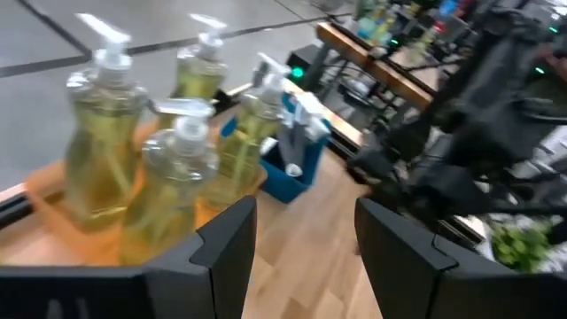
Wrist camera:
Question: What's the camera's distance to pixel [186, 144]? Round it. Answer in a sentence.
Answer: It's about 23 centimeters away.

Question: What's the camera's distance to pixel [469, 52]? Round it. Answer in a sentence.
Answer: It's about 54 centimeters away.

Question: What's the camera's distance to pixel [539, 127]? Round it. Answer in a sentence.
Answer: It's about 32 centimeters away.

